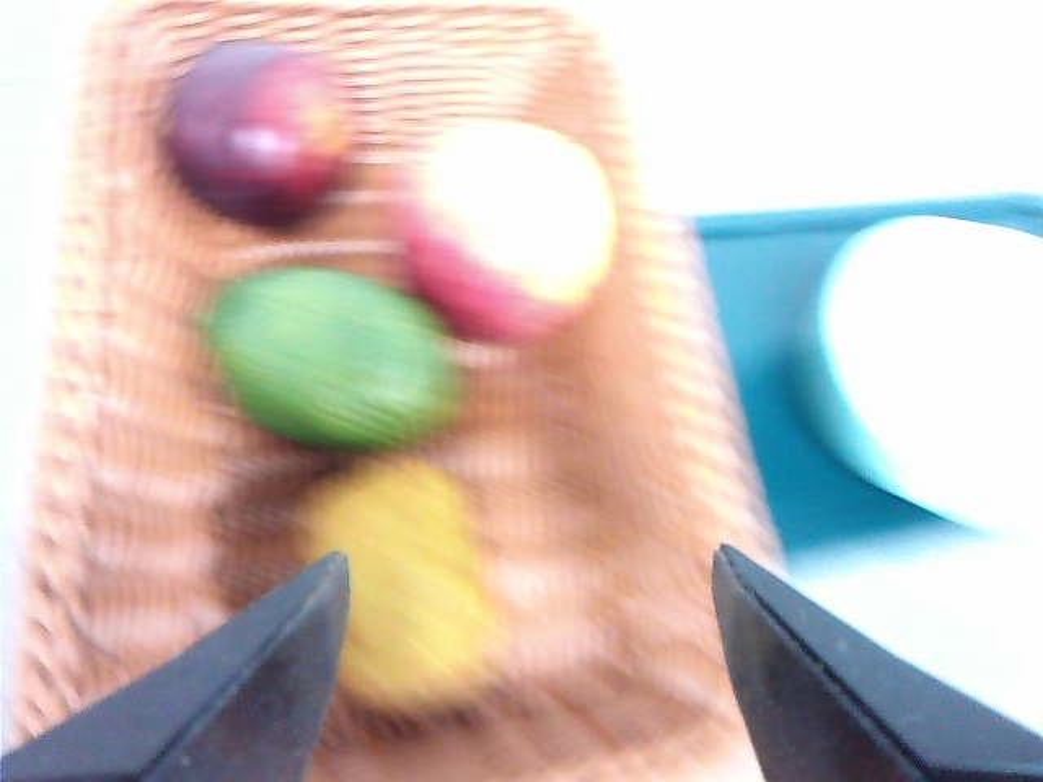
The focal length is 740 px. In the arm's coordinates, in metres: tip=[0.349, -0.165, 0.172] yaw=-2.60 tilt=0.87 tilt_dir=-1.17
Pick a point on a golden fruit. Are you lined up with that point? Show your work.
Golden fruit: at (400, 593)
Where the gripper would land if lowered vertically: (478, 662)
Offset right in the image ≈ -0.023 m
Offset up in the image ≈ 0.016 m
Image right, in the arm's axes = (cos(yaw), sin(yaw)) = (cos(-2.60), sin(-2.60)) = (-0.857, -0.516)
Image up, in the arm's axes = (-sin(yaw), cos(yaw)) = (0.516, -0.857)
Move = offset right × image right + offset up × image up = -0.023 × (-0.857, -0.516) + 0.016 × (0.516, -0.857) = (0.028, -0.002) m
Goal = tip + move = (0.349, -0.165) + (0.028, -0.002) = (0.377, -0.167) m
Length of the move = √(0.028² + (-0.002)²) = 0.028 m
Lined up (within 0.02 m)? 0.028 ≥ 0.02, so no
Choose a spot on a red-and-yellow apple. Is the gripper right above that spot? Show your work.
Red-and-yellow apple: at (514, 227)
Where the gripper would land if lowered vertically: (478, 662)
Offset right in the image ≈ 0.003 m
Offset up in the image ≈ 0.125 m
Image right, in the arm's axes = (cos(yaw), sin(yaw)) = (cos(-2.60), sin(-2.60)) = (-0.857, -0.516)
Image up, in the arm's axes = (-sin(yaw), cos(yaw)) = (0.516, -0.857)
Move = offset right × image right + offset up × image up = 0.003 × (-0.857, -0.516) + 0.125 × (0.516, -0.857) = (0.062, -0.109) m
Goal = tip + move = (0.349, -0.165) + (0.062, -0.109) = (0.411, -0.274) m
Length of the move = √(0.062² + (-0.109)²) = 0.125 m
Lined up (within 0.02 m)? 0.125 ≥ 0.02, so no
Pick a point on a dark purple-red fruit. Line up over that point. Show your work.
Dark purple-red fruit: at (253, 132)
Where the gripper would land if lowered vertically: (478, 662)
Offset right in the image ≈ -0.082 m
Offset up in the image ≈ 0.157 m
Image right, in the arm's axes = (cos(yaw), sin(yaw)) = (cos(-2.60), sin(-2.60)) = (-0.857, -0.516)
Image up, in the arm's axes = (-sin(yaw), cos(yaw)) = (0.516, -0.857)
Move = offset right × image right + offset up × image up = -0.082 × (-0.857, -0.516) + 0.157 × (0.516, -0.857) = (0.151, -0.092) m
Goal = tip + move = (0.349, -0.165) + (0.151, -0.092) = (0.500, -0.257) m
Length of the move = √(0.151² + (-0.092)²) = 0.177 m
Lined up already (within 0.02 m)? 0.177 ≥ 0.02, so no
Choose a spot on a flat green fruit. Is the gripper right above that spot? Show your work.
Flat green fruit: at (334, 357)
Where the gripper would land if lowered vertically: (478, 662)
Offset right in the image ≈ -0.048 m
Offset up in the image ≈ 0.083 m
Image right, in the arm's axes = (cos(yaw), sin(yaw)) = (cos(-2.60), sin(-2.60)) = (-0.857, -0.516)
Image up, in the arm's axes = (-sin(yaw), cos(yaw)) = (0.516, -0.857)
Move = offset right × image right + offset up × image up = -0.048 × (-0.857, -0.516) + 0.083 × (0.516, -0.857) = (0.084, -0.046) m
Goal = tip + move = (0.349, -0.165) + (0.084, -0.046) = (0.433, -0.211) m
Length of the move = √(0.084² + (-0.046)²) = 0.096 m
Lined up (within 0.02 m)? 0.096 ≥ 0.02, so no
